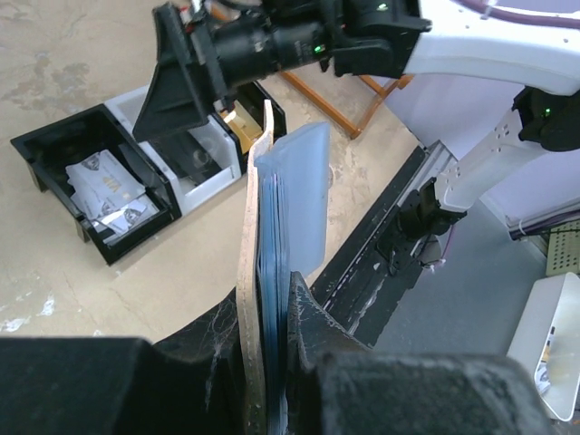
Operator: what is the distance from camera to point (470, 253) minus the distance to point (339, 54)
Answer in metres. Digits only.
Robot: 0.487
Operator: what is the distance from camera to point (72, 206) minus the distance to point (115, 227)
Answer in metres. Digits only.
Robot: -0.069
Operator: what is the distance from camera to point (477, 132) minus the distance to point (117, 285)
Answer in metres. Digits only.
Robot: 0.357
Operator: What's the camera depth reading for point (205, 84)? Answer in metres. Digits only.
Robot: 0.323
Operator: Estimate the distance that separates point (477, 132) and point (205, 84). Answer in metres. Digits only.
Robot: 0.729
